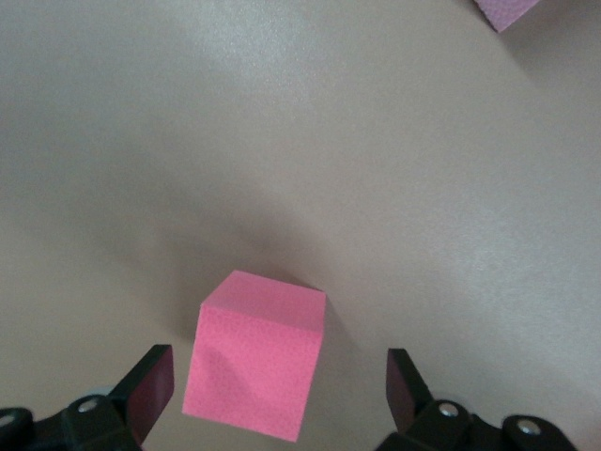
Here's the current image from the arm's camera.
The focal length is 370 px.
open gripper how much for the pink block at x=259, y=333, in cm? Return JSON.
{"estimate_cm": 5.8}
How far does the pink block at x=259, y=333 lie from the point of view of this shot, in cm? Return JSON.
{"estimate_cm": 17.1}
